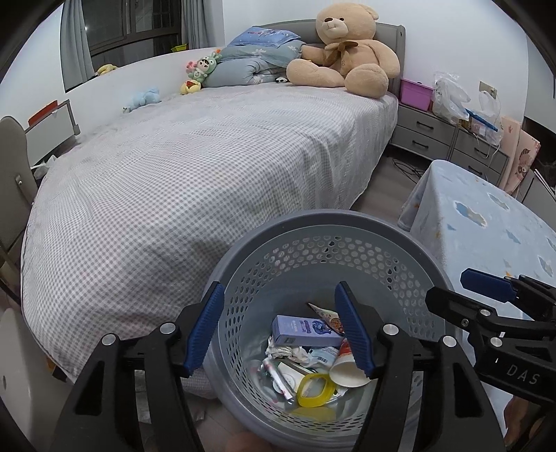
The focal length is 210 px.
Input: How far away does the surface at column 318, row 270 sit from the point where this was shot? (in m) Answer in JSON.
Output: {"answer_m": 0.324}
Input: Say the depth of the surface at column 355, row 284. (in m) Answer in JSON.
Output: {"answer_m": 0.316}
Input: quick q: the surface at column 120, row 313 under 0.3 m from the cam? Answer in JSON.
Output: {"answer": true}
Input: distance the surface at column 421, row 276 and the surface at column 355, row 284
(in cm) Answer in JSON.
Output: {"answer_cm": 11.6}
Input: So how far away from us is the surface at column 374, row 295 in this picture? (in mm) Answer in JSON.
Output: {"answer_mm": 300}
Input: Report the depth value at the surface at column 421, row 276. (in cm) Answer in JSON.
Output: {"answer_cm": 21.6}
